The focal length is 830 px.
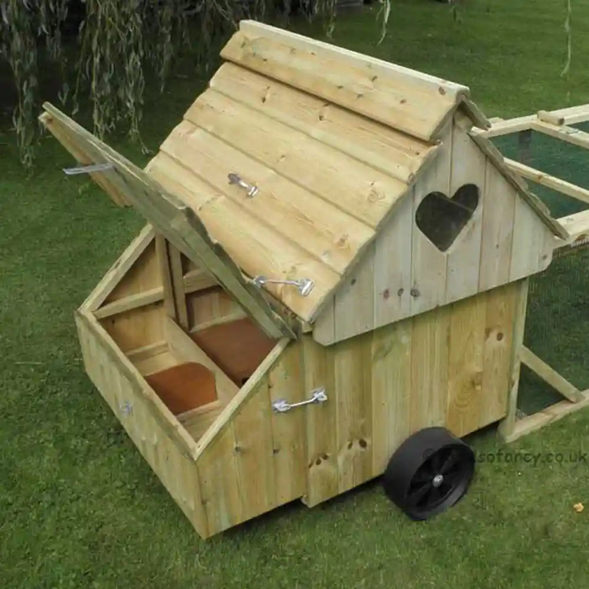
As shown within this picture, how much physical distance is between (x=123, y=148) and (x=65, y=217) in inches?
42.3

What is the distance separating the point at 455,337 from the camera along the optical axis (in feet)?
7.62

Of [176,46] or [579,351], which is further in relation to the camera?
[176,46]

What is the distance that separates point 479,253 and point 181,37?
9.83 feet

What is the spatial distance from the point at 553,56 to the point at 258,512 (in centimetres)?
642

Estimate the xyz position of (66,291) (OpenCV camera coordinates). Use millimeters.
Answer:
(-1004, -12, 3635)

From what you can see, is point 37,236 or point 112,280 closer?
point 112,280

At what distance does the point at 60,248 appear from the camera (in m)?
4.03

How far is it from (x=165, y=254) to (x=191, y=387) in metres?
0.43

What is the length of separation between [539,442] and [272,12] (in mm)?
4043

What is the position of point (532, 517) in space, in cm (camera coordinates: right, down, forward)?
(68, 64, 237)

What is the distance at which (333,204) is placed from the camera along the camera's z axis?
200 cm

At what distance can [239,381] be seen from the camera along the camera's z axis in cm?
250

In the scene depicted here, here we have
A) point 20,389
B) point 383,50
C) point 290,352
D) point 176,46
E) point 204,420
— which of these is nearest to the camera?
point 290,352

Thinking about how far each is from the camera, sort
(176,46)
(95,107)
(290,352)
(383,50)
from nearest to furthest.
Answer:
(290,352)
(95,107)
(176,46)
(383,50)

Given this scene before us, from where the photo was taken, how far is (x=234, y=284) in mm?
1820

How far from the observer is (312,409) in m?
2.14

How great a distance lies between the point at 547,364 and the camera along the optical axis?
2951 millimetres

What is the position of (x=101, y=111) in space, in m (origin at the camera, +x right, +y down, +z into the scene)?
(-0.90, -0.85, 3.85)

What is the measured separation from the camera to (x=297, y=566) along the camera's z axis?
222 cm

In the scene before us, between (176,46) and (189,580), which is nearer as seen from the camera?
(189,580)

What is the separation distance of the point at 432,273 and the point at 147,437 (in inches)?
37.0

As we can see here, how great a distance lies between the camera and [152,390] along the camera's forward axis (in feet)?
7.62
